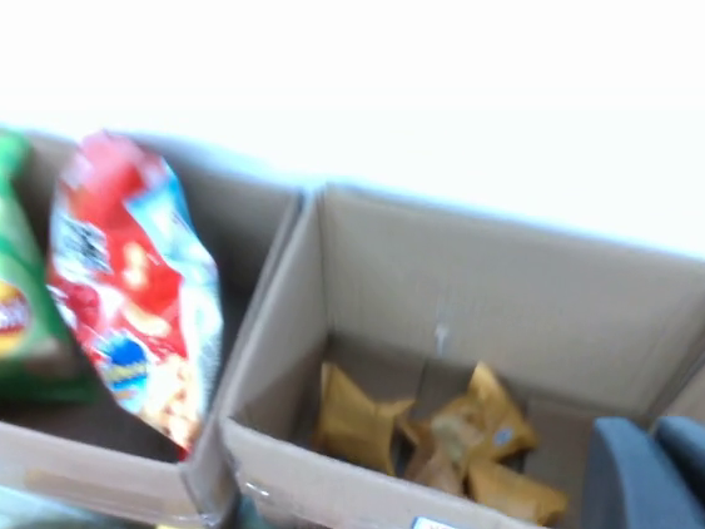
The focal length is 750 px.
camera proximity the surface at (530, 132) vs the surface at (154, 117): The surface at (530, 132).
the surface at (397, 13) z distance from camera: 0.407 metres.
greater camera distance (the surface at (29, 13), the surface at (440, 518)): The surface at (29, 13).
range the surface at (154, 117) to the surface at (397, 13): 0.213 metres.
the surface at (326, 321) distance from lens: 0.608 metres.
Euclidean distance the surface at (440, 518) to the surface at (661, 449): 0.309 metres.
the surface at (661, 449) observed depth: 0.104 metres.
